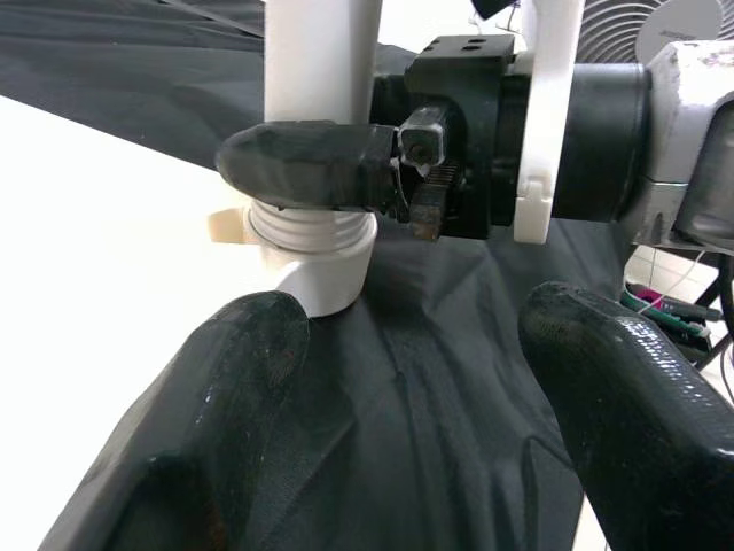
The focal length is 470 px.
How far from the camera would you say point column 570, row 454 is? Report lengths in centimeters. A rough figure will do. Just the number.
8
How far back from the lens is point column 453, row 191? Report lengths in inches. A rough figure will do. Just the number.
5
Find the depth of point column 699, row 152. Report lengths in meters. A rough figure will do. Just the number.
0.11
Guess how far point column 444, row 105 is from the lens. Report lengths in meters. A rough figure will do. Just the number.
0.12
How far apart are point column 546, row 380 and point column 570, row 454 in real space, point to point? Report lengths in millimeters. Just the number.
15
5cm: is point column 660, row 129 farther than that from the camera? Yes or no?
Yes.
